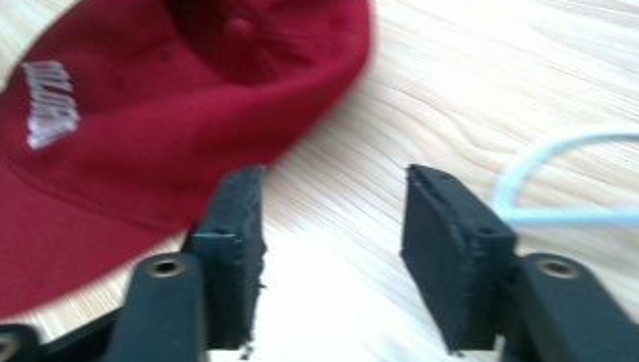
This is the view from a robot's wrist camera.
Which of the two, the cap located at [134, 134] or the spot at pixel [90, 326], is further from the camera? -> The cap located at [134, 134]
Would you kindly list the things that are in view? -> Red cap, light blue curved object, black gripper fingers, pale wood-grain surface
The spot at pixel [79, 176] is how far from the spot at pixel [35, 71]? -> About 7.2 cm
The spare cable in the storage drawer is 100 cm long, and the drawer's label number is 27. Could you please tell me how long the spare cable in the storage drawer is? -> The spare cable in the storage drawer is 100 cm long.
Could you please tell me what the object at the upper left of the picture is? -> A red cap
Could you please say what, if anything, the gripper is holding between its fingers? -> The gripper isn't holding anything between its fingers.
